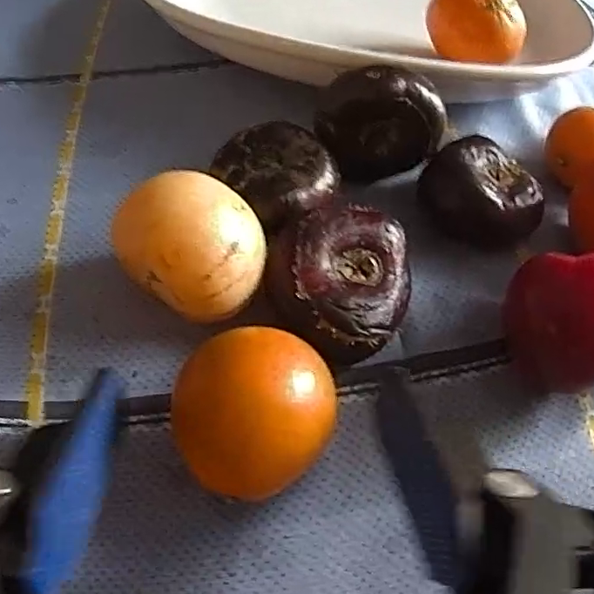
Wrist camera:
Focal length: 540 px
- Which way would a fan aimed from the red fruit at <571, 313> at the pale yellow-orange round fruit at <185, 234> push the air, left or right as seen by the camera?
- left
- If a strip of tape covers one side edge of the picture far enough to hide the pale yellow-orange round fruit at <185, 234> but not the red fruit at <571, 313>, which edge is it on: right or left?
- left
